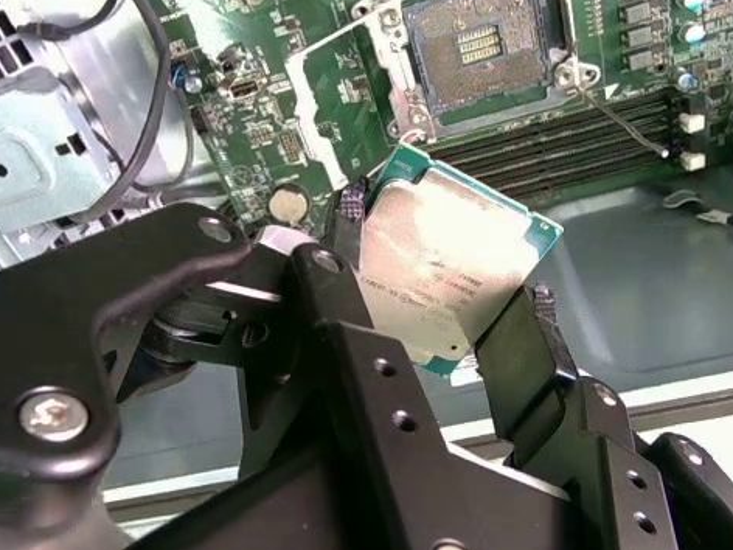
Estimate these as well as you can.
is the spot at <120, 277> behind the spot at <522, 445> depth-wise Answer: Nope.
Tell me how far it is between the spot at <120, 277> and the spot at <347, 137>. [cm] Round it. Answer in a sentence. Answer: The segment joining the spot at <120, 277> and the spot at <347, 137> has a length of 23 cm.
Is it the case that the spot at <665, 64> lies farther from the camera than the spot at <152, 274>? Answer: Yep.
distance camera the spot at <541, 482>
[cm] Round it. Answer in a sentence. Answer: The estimated depth of the spot at <541, 482> from the camera is 9 cm.
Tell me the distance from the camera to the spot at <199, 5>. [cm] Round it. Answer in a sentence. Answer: The spot at <199, 5> appears at a camera distance of 28 cm.
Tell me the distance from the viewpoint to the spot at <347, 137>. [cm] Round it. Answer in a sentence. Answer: The camera is separated from the spot at <347, 137> by 31 cm.
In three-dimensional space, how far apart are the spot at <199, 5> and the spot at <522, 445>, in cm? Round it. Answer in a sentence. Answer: The Euclidean distance from the spot at <199, 5> to the spot at <522, 445> measures 24 cm.
